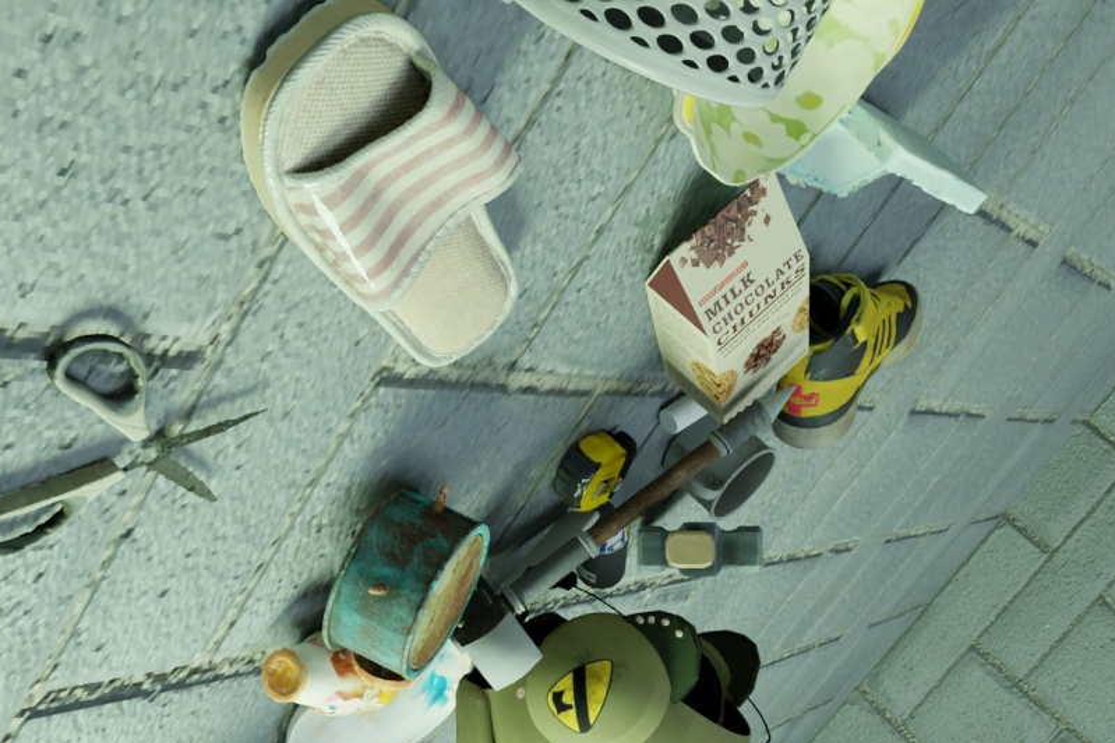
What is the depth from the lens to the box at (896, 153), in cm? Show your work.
Opposite edges: (807, 149), (987, 199)
Physical size parallel to the image plane ≈ 13.3 cm
Size in pixels = √((987 - 807)² + (199 - 149)²) = 187 px
Focal length ≈ 1280 px
Depth = focal length · physical size / size in pixels = 1280 · 13.3 / 187 = 91.0 cm
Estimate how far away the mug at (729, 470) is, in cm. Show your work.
Opposite edges: (681, 430), (752, 496)
Physical size parallel to the image plane ≈ 8.7 cm
Size in pixels = √((752 - 681)² + (496 - 430)²) = 97 px
Depth = focal length · physical size / size in pixels = 1280 · 8.7 / 97 = 114.8 cm
